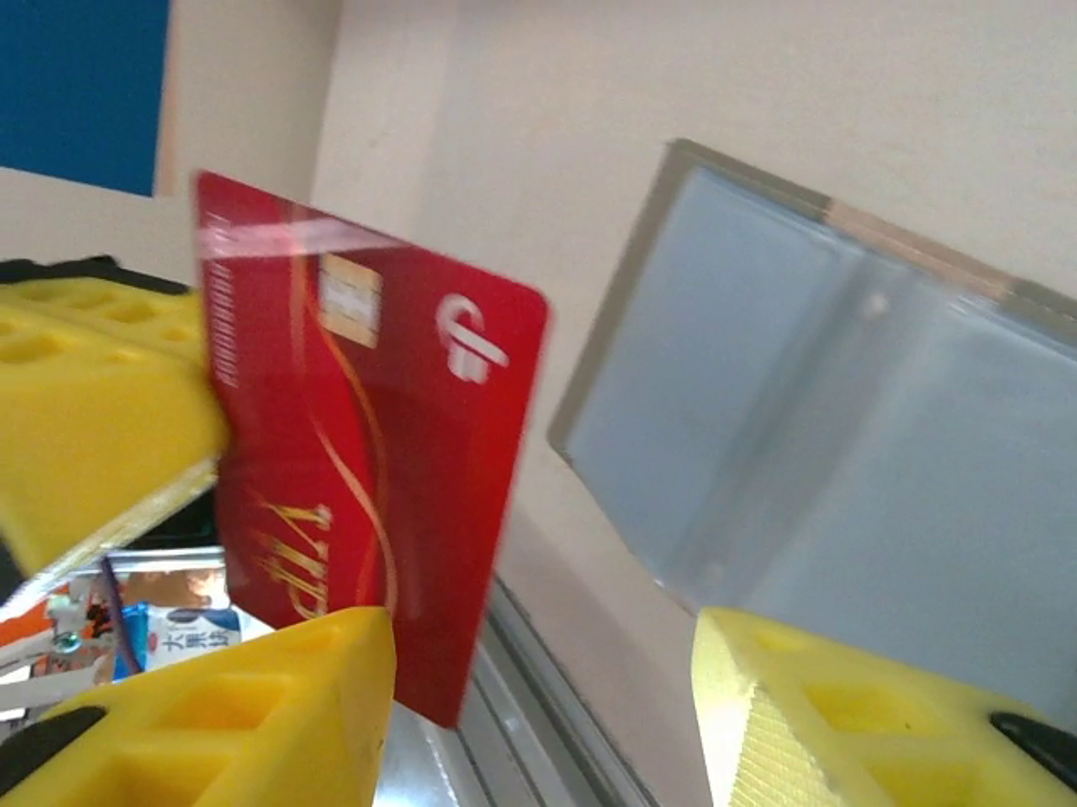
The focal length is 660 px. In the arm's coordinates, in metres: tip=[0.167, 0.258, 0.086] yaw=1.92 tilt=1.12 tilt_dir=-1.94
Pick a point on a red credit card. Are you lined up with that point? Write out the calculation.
Red credit card: at (376, 360)
Where the gripper would land if lowered straight down: (845, 604)
Error right in the image: about 0.000 m
Error up in the image: about 0.037 m
Image right, in the arm's axes = (cos(yaw), sin(yaw)) = (cos(1.92), sin(1.92)) = (-0.342, 0.940)
Image up, in the arm's axes = (-sin(yaw), cos(yaw)) = (-0.940, -0.342)
Move = error right * image right + error up * image up = 0.000 * (-0.342, 0.940) + 0.037 * (-0.940, -0.342) = (-0.035, -0.013) m
Target = tip + move = (0.167, 0.258) + (-0.035, -0.013) = (0.132, 0.245) m
Length of the move = sqrt((-0.035)^2 + (-0.013)^2) = 0.037 m
Lined up (within 0.02 m)? 0.037 >= 0.02, so no
